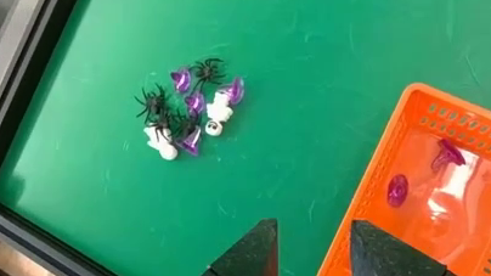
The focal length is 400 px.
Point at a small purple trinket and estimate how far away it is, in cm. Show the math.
Location: (399, 182)
Edge pixels: (398, 174), (398, 206)
Size in the image = 206 − 174 = 32 px
True size ≈ 2.4 cm
Depth = focal length × true size / size in the image = 400 × 2.4 / 32 = 30.0 cm
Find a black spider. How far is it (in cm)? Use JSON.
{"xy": [207, 68], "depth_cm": 33.7}
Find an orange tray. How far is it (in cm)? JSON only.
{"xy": [479, 219], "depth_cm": 28.5}
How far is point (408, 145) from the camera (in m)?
0.298
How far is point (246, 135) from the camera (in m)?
0.329
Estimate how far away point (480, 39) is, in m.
0.295
